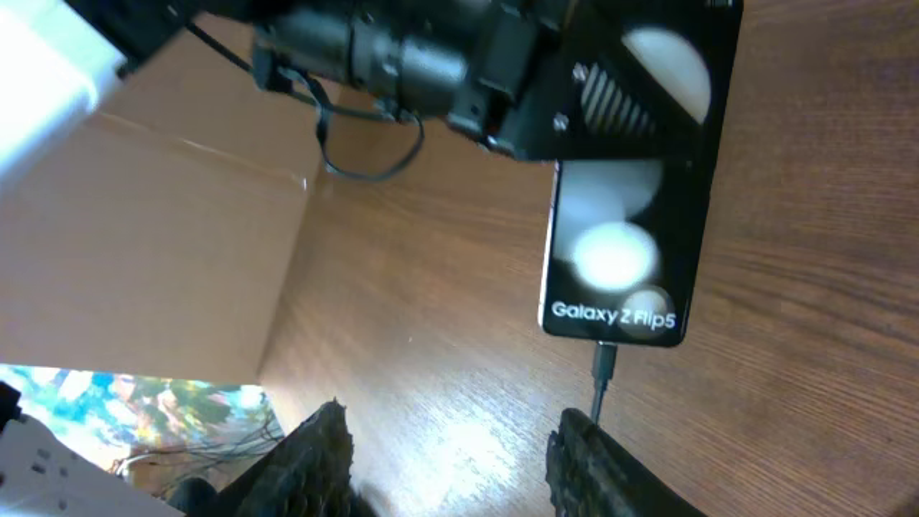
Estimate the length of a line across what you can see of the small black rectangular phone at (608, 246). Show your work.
Physical size ≈ 7.1 cm
Endpoints: (547, 239), (698, 258)
Size in pixels = √((698 − 547)² + (258 − 239)²) = 152 px
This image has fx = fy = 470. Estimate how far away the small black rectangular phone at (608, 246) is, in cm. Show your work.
Distance from the camera = focal length × physical size ÷ size in pixels = 470 × 7.1 ÷ 152 = 22.0 cm
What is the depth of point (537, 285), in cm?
37.2
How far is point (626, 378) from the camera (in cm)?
29.3
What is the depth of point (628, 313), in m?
0.228
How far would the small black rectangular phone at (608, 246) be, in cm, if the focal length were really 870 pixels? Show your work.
Distance from the camera = focal length × physical size ÷ size in pixels = 870 × 7.1 ÷ 152 = 40.6 cm
